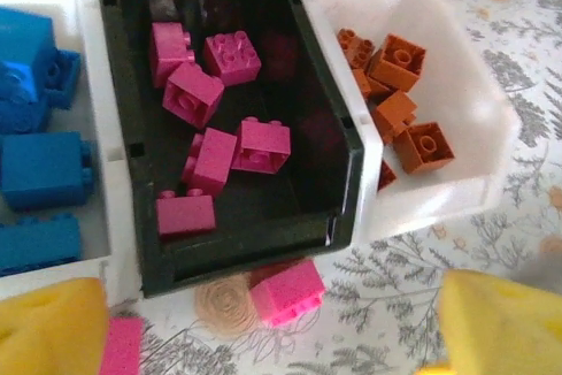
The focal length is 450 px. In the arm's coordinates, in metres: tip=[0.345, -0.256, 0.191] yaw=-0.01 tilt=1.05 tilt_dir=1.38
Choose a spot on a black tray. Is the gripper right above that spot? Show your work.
Black tray: pixel (348, 163)
Going straight down, the gripper lands at: (175, 370)
Offset right in the image ≈ 0.074 m
Offset up in the image ≈ 0.094 m
Image right, in the arm's axes = (cos(yaw), sin(yaw)) = (cos(-0.01), sin(-0.01)) = (1.000, -0.010)
Image up, in the arm's axes = (-sin(yaw), cos(yaw)) = (0.010, 1.000)
Move = offset right × image right + offset up × image up = 0.074 × (1.000, -0.010) + 0.094 × (0.010, 1.000) = (0.075, 0.093) m
New position = tip + move = (0.345, -0.256) + (0.075, 0.093) = (0.420, -0.163) m
Distance to move = √(0.075² + 0.093²) = 0.119 m
Lined up (within 0.02 m)? 0.119 ≥ 0.02, so no
